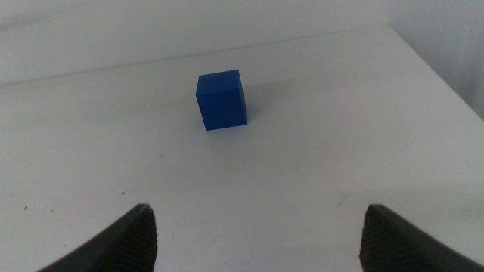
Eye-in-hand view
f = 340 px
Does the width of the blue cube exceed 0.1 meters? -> no
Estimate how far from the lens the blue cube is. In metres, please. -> 0.392 meters
